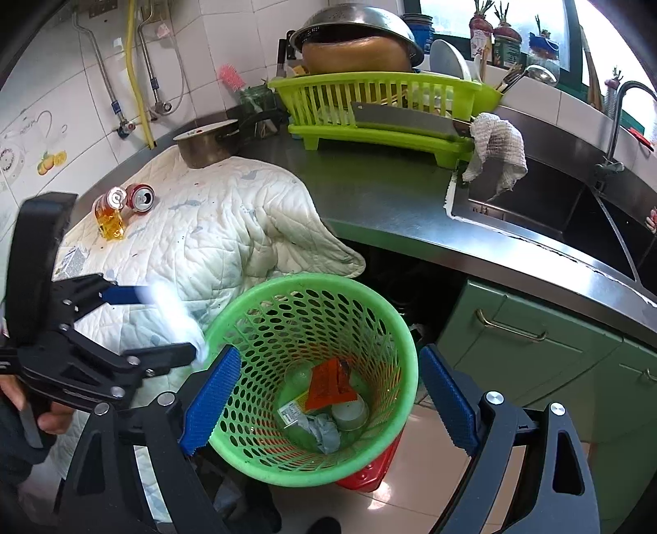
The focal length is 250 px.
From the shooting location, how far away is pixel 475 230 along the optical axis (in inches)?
11.35

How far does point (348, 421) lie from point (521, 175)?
0.47 metres

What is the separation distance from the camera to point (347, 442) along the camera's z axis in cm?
38.4

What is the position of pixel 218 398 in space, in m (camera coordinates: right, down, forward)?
(-0.046, 0.050, 0.091)

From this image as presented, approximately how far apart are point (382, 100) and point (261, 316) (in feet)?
1.38

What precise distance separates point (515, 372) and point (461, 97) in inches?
19.83

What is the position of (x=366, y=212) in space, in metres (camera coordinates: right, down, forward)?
(0.053, -0.091, 0.333)

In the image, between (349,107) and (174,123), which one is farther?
(174,123)

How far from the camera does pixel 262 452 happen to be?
0.26 meters

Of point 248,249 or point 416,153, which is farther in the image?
point 416,153

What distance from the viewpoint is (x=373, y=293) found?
12.49 inches

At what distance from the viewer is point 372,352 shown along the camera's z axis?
1.220 feet

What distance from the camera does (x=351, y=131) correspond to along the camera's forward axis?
0.42m

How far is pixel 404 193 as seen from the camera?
0.36m

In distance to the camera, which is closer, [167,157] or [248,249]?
[248,249]

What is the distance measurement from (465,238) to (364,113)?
0.907 ft

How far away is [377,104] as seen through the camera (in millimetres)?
337

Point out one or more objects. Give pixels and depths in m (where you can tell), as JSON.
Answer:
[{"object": "white plastic lid", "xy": [177, 316]}, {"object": "yellow-labelled can", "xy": [109, 214]}, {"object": "red can", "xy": [142, 197], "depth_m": 0.414}, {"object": "green mesh basket", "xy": [312, 279]}, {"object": "orange wrapper", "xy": [329, 382], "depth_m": 0.378}, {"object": "quilted cloth", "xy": [230, 230], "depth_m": 0.339}]
